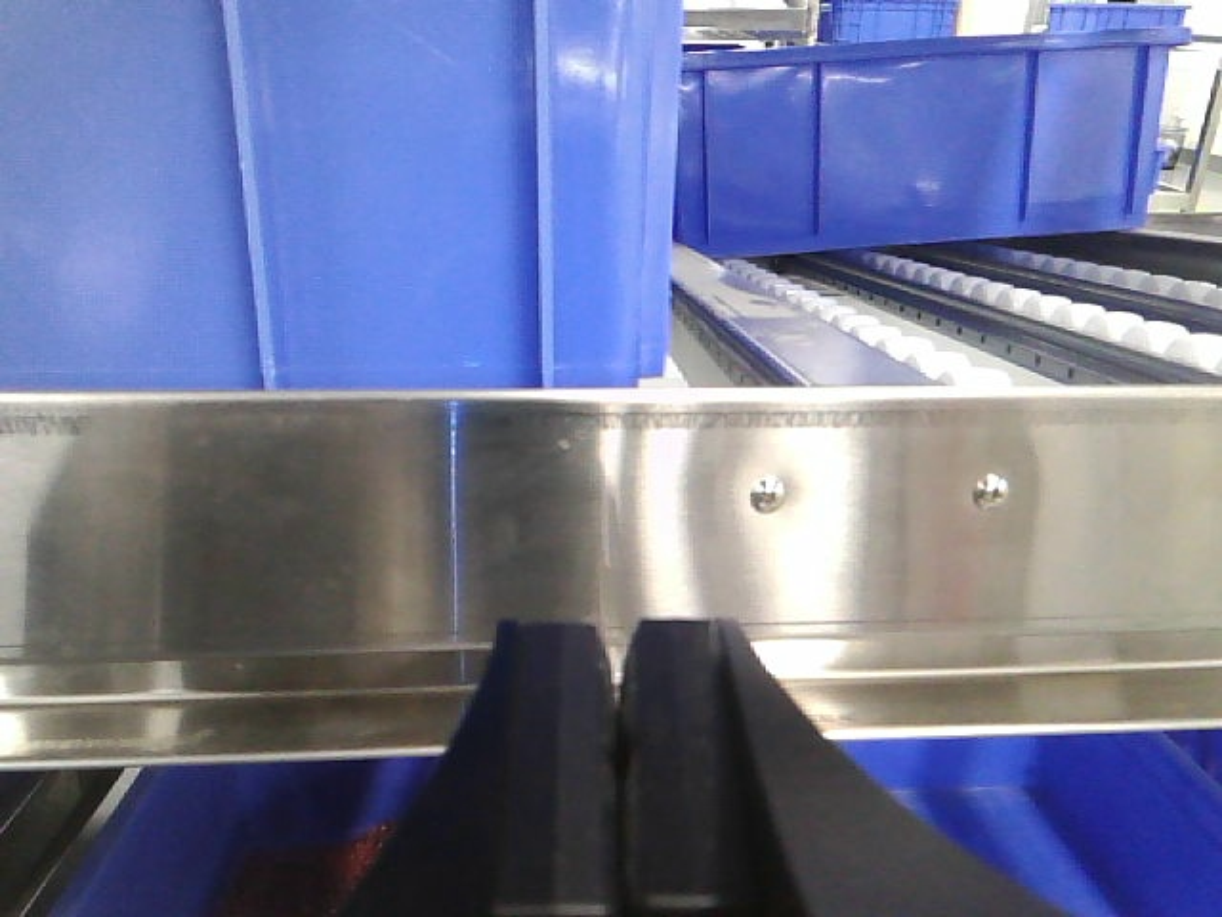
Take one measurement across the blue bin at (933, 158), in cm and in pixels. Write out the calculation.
Actual size ≈ 16.8 cm
Edge pixels: (927, 40), (938, 240)
Size in the image = √((938 − 927)² + (240 − 40)²) = 200 px
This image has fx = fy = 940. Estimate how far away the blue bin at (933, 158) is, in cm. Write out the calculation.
Depth = focal length × actual size / size in the image = 940 × 16.8 / 200 = 79.0 cm
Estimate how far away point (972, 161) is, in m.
0.834
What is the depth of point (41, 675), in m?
0.236
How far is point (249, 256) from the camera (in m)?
0.240
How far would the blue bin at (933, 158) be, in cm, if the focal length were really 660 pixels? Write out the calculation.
Depth = focal length × actual size / size in the image = 660 × 16.8 / 200 = 55.4 cm
